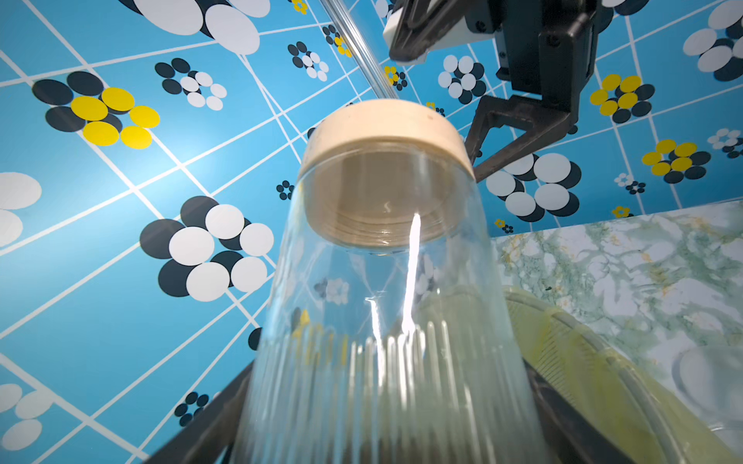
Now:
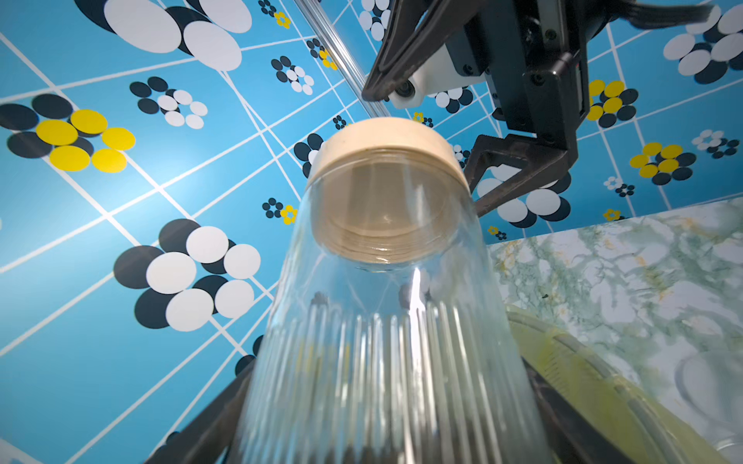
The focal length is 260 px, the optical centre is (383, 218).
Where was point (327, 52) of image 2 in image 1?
[343, 39]
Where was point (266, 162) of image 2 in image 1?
[281, 146]
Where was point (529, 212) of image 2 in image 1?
[538, 207]
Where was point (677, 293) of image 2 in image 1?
[681, 290]
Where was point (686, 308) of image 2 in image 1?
[688, 304]
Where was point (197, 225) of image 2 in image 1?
[216, 203]
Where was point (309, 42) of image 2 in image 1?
[325, 28]
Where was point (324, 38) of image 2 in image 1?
[340, 25]
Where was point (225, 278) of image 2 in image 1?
[241, 255]
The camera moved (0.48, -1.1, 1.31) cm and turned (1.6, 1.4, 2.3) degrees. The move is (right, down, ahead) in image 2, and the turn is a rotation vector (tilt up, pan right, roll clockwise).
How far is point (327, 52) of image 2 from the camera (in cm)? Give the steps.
Same point in image 1: (343, 39)
Lens distortion: small, but non-square pixels can throw off triangulation
Estimated depth ≈ 67.0 cm
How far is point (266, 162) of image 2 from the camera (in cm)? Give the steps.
Same point in image 1: (281, 146)
Lens distortion: small
With the camera's turn undone = (281, 146) rotated by (-1.6, -1.4, -2.3) degrees = (272, 157)
Shift in x = 272 - 266 = 6 px, too small to triangulate
Estimated depth ≈ 50.4 cm
